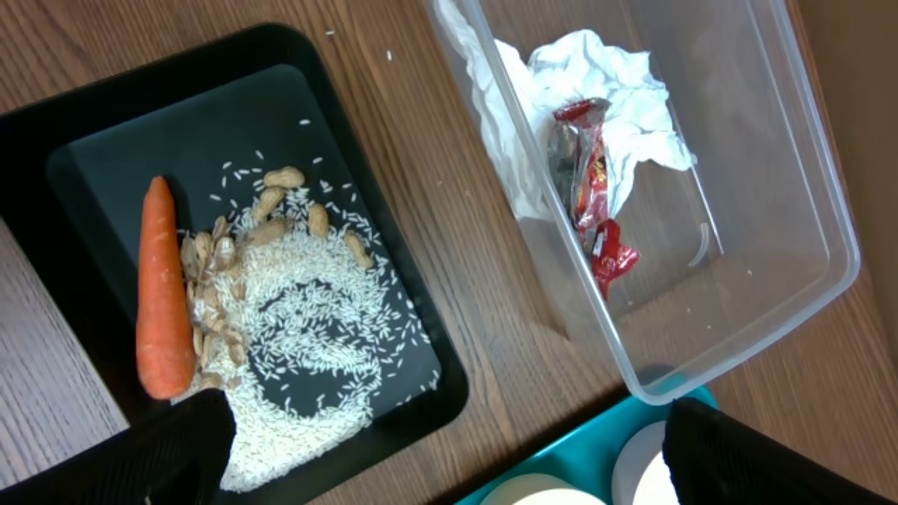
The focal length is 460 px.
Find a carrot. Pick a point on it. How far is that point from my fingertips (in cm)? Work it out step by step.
Where the fingertips would meet: pixel (446, 415), depth: about 9.5 cm
Carrot: pixel (166, 358), depth: about 26.9 cm
Ahead = object depth - fingertip depth = 26.9 - 9.5 = 17.4 cm
Right of the fingertips: about -16.9 cm
Down from the fingertips: about 2.8 cm
Straight-line distance = sqrt(ahead^2 + right^2 + down^2) = sqrt(17.4^2 + (-16.9)^2 + 2.8^2) = 24.4 cm
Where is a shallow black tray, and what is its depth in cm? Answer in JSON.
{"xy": [91, 288], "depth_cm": 27.5}
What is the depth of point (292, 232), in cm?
30.5
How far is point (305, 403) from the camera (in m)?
0.314
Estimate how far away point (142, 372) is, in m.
0.268
